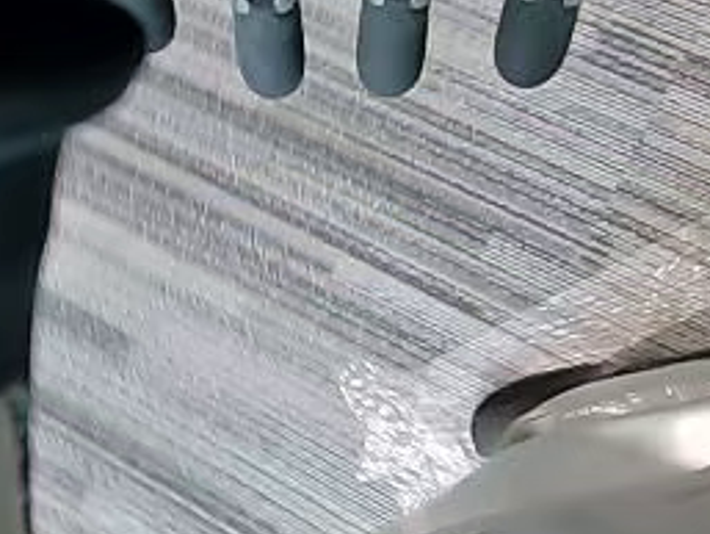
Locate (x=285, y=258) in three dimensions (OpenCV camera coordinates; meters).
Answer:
(-0.049, -0.006, 0.586)

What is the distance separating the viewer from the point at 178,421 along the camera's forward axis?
0.594m

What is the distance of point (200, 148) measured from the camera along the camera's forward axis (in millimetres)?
602

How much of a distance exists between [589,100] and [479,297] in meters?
0.145

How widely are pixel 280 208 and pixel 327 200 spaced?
34 mm

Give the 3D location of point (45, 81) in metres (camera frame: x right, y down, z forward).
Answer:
(-0.021, -0.013, 0.056)

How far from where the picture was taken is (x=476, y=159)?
56.3 centimetres

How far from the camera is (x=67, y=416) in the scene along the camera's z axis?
0.613 meters

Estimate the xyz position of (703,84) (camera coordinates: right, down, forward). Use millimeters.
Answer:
(214, -112, 524)

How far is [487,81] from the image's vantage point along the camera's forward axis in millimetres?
547

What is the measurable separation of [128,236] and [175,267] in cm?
4.4

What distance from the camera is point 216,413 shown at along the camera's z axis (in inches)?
23.17

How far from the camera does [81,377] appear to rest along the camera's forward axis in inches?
24.11

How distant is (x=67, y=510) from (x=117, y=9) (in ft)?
2.020

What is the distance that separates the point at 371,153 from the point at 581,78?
0.475ft

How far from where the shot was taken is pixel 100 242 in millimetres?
615

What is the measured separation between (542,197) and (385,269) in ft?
0.375

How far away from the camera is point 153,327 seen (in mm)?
603
